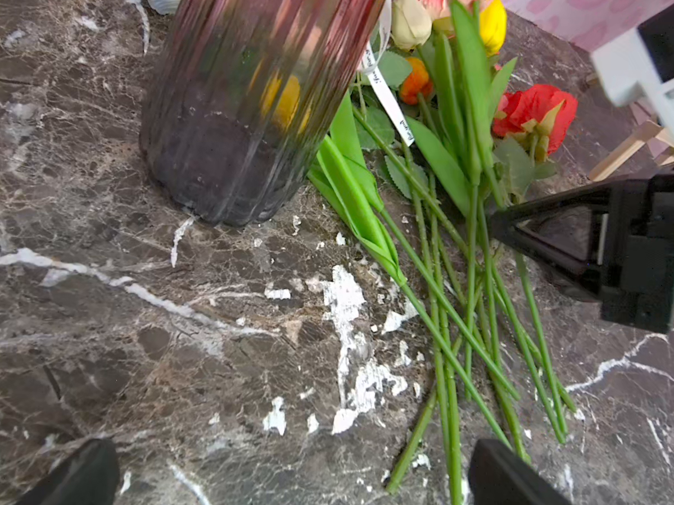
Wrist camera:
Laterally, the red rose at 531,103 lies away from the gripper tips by 255 mm to the right.
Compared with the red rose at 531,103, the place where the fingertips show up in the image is lower.
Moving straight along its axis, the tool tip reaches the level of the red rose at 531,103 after 360 mm.
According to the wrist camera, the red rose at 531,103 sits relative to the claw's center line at 32 mm up.
